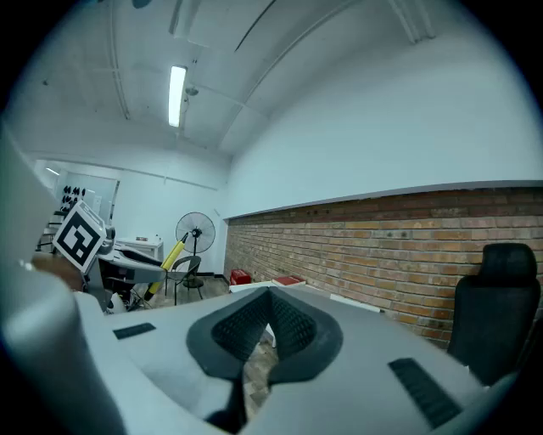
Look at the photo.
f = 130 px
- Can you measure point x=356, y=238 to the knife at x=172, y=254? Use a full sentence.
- The straight-line distance between point x=356, y=238 and the knife at x=172, y=254 is 929 millimeters.
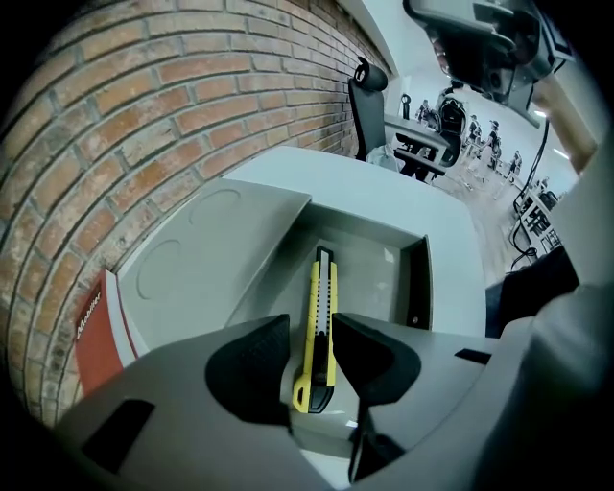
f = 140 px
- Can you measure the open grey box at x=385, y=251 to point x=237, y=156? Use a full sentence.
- The straight-line distance between the open grey box at x=385, y=251 and point x=237, y=156 is 419 millimeters.
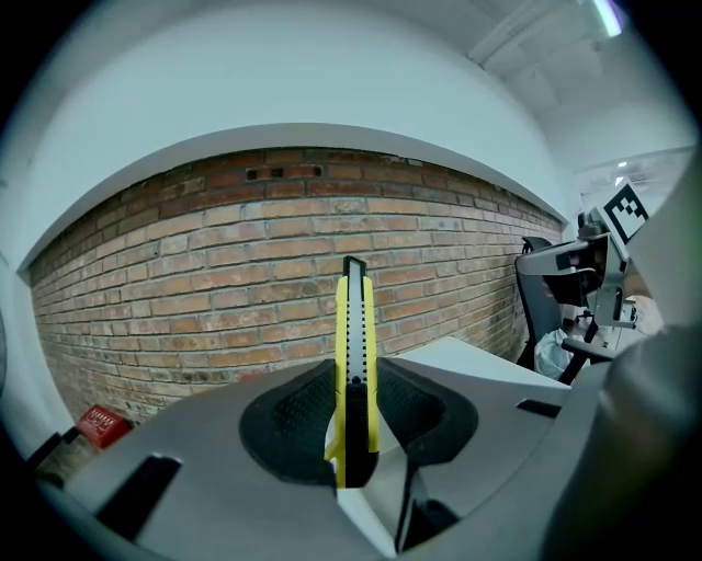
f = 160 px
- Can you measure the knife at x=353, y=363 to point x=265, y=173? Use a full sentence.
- The straight-line distance between the knife at x=353, y=363 and point x=265, y=173 is 529 millimeters.
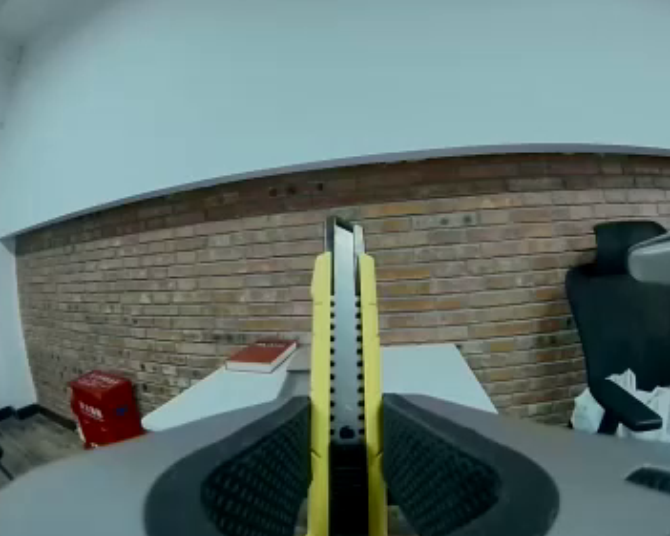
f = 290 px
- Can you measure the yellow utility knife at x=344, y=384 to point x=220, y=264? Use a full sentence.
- The straight-line distance between the yellow utility knife at x=344, y=384 and point x=220, y=264 is 1143 millimeters.
